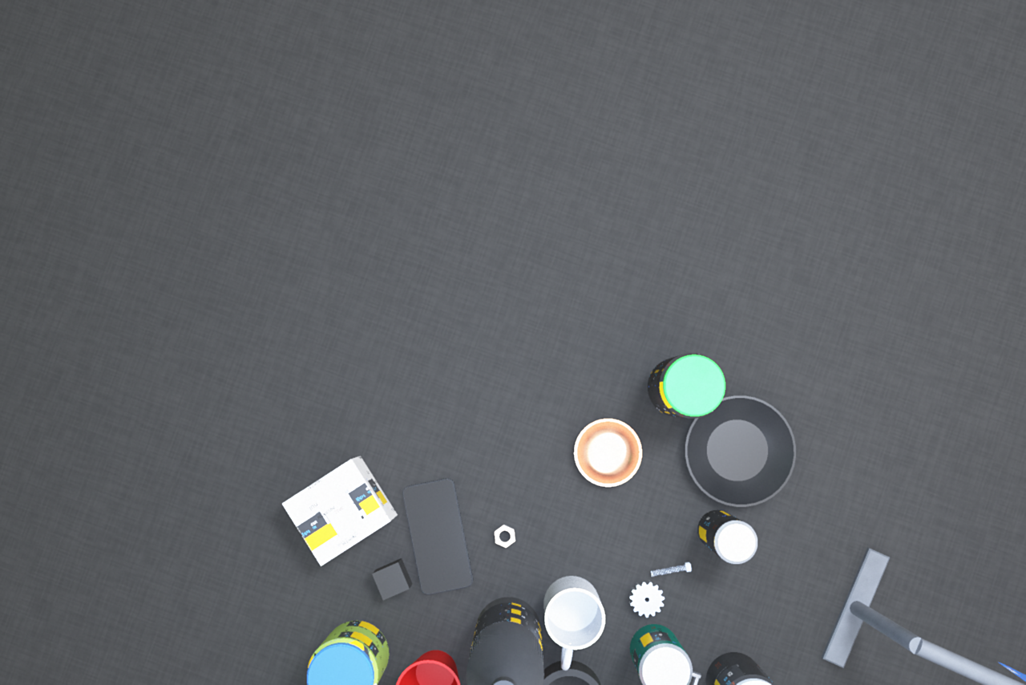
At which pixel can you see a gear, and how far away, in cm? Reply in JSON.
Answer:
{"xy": [648, 602], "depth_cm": 137.8}

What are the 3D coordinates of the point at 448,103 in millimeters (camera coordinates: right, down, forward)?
(-90, -333, 1442)

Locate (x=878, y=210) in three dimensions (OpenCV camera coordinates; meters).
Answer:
(0.503, -0.182, 1.426)

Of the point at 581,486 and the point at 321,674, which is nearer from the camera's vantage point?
the point at 321,674

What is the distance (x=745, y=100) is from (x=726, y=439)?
0.469 m

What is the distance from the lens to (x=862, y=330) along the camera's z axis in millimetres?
1417

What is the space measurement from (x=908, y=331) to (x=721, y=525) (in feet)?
1.305

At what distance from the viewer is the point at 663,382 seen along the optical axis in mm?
1274

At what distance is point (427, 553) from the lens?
1398 mm

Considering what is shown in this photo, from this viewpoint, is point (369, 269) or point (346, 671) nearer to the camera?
point (346, 671)

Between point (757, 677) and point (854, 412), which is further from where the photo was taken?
point (854, 412)

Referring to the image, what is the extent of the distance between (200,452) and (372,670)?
38.6cm

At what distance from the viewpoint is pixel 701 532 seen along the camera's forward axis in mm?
1366

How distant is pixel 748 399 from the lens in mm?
1390

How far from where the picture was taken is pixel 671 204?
4.692ft

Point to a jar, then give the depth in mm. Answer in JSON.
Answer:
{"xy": [686, 386], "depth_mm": 1264}

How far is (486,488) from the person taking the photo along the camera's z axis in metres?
1.411

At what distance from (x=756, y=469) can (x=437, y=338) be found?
0.469 metres

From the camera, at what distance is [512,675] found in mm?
1115
